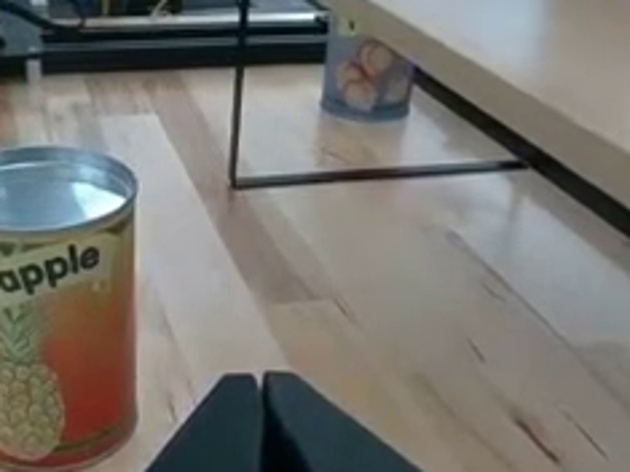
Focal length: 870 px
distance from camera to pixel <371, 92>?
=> Maybe 67 centimeters.
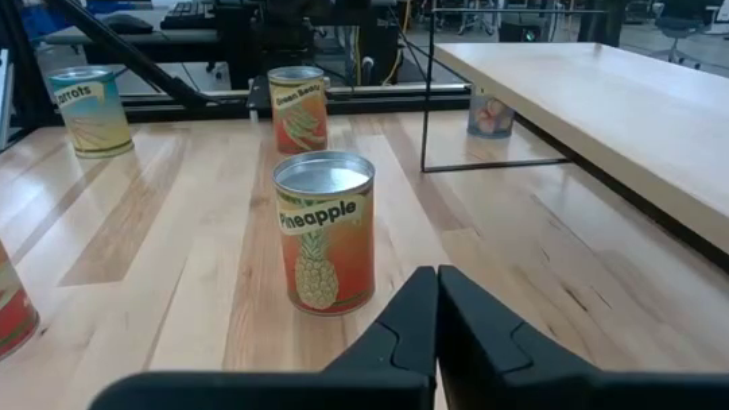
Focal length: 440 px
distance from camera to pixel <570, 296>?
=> Maybe 33 centimeters.
